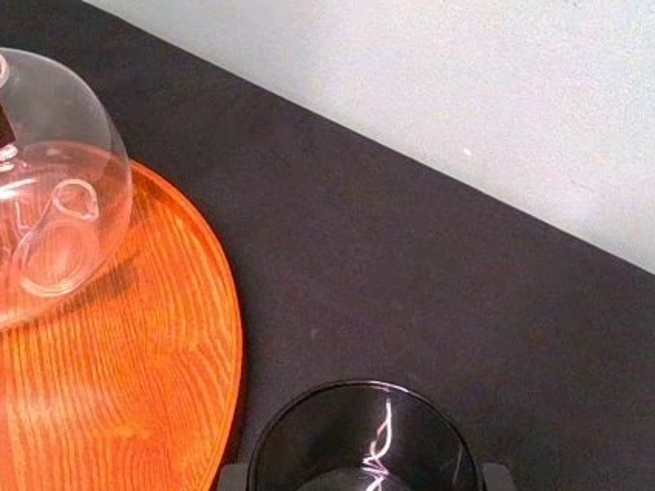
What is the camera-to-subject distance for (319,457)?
0.204m

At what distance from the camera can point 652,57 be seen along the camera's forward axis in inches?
9.85

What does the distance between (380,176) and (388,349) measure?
0.125 m

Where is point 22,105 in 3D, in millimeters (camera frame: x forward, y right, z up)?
(250, -121, 55)

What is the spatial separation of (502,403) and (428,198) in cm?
13.5

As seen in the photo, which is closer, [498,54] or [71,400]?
[71,400]

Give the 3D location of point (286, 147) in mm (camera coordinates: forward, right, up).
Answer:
(381, -25, 59)

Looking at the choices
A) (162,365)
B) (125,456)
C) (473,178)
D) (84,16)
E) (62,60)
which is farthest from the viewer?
(84,16)

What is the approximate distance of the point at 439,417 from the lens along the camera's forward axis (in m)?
0.183

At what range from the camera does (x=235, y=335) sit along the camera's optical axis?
0.262 metres

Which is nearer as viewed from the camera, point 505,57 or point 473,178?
point 505,57

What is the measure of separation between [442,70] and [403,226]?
8.3 cm

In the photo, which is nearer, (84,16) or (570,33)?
(570,33)

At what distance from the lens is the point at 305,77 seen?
39.8 cm

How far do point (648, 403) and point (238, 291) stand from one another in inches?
7.45

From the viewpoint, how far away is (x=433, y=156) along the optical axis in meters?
0.360

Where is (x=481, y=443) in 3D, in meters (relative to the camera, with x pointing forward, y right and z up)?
(0.234, 0.061, -0.079)

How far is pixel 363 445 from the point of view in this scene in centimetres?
20.5

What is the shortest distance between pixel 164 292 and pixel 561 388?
185mm

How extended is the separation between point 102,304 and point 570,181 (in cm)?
23.6

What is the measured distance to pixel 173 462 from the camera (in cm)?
22.5

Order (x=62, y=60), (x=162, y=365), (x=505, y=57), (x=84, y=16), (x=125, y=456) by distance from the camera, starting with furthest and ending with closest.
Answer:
(x=84, y=16) > (x=62, y=60) > (x=505, y=57) > (x=162, y=365) > (x=125, y=456)

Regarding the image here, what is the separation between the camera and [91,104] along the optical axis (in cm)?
28.6
